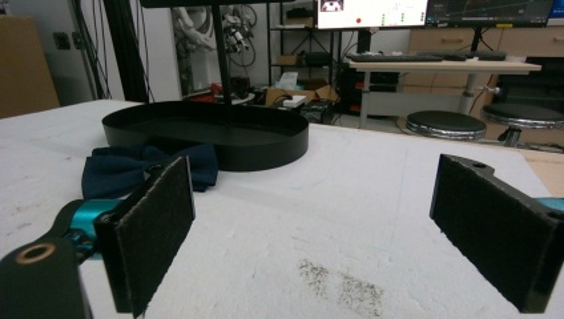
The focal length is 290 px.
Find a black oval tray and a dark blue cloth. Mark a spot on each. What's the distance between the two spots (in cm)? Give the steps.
Black oval tray: pixel (257, 136), depth: about 40.7 cm
Dark blue cloth: pixel (116, 166), depth: about 26.8 cm
Gap across the image: about 12.6 cm
Depth gap = 40.7 - 26.8 = 13.9 cm
Total distance = sqrt(gap across the image^2 + depth gap^2) = sqrt(12.6^2 + 13.9^2) = 18.8 cm
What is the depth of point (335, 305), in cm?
15.3
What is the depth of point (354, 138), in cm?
39.4
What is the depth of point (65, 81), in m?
2.01
